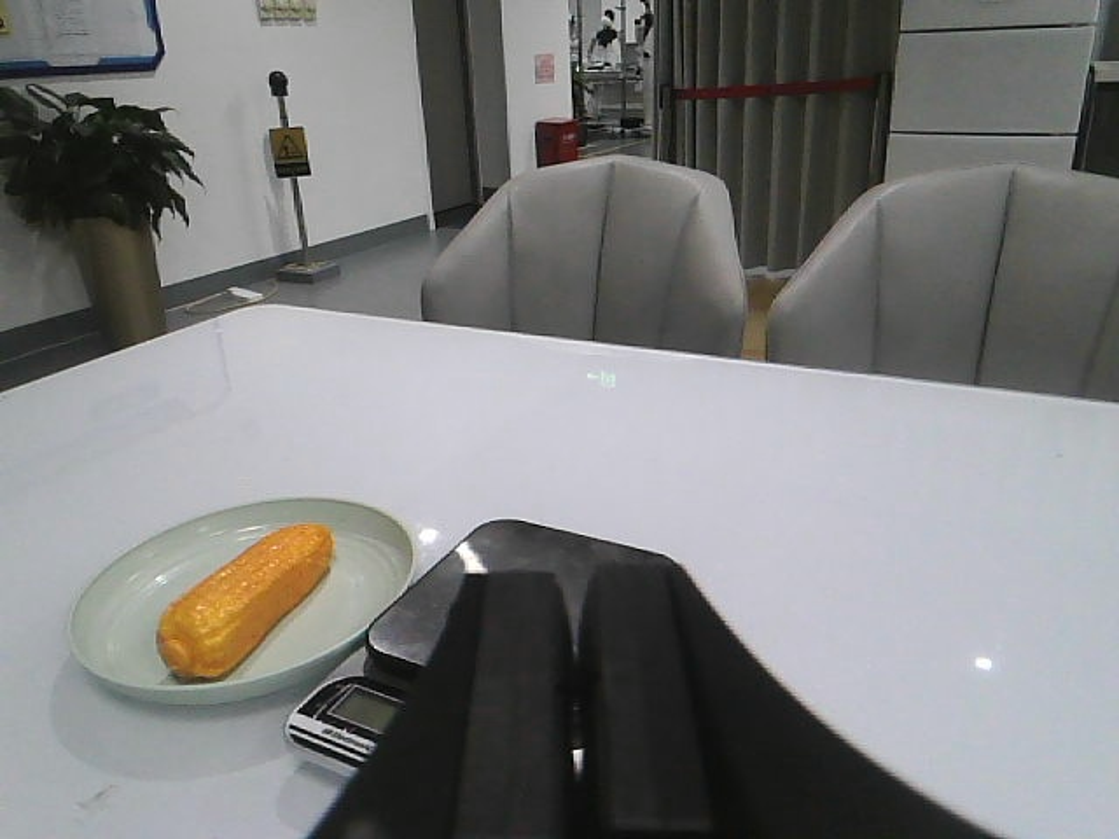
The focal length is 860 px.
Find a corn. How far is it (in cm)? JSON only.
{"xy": [219, 621], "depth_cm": 46.3}
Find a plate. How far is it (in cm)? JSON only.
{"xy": [118, 610], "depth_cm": 52.2}
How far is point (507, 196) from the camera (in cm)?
131.7
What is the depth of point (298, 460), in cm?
74.0
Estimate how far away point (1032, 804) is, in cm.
38.2
